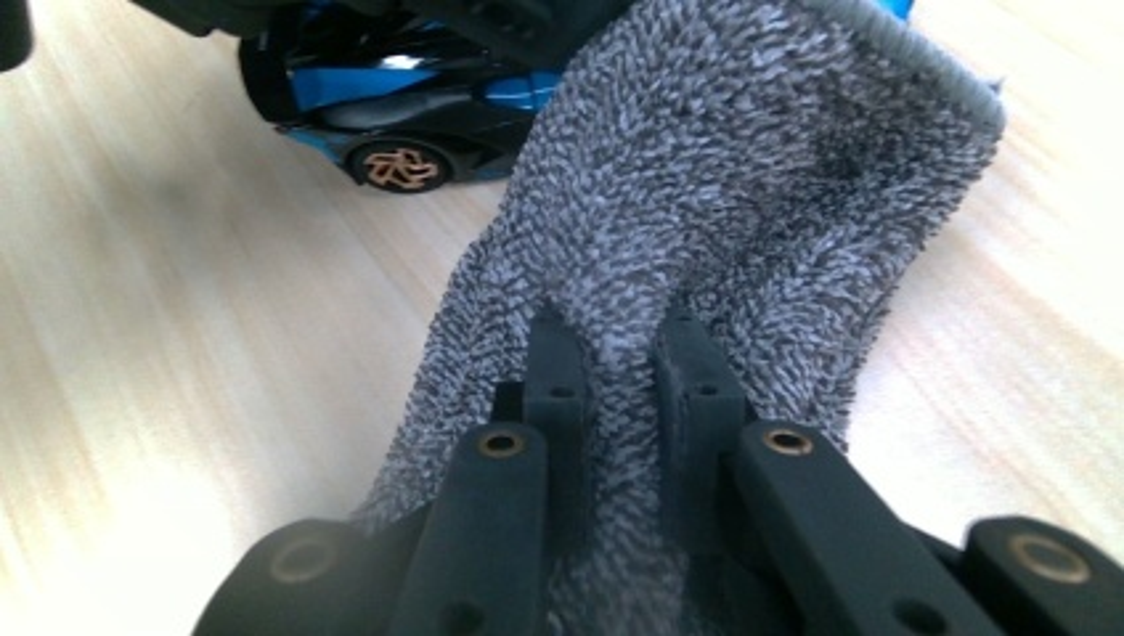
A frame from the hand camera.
<question>Along its longest axis, how long is the wheel? Use a full sentence.</question>
<answer>The length of the wheel is about 2.2 cm.</answer>
<question>The wheel and the grey fuzzy cloth: which of them is farther from the lens? Use a full sentence.</question>
<answer>When the wheel and the grey fuzzy cloth are compared by camera distance, the farther is the wheel.</answer>
<question>How much distance lies between the car @ [372, 86] and the wheel @ [398, 165], point to point? Tell me briefly.</question>
<answer>Straight-line distance, the car @ [372, 86] to the wheel @ [398, 165]: 1.8 cm.</answer>
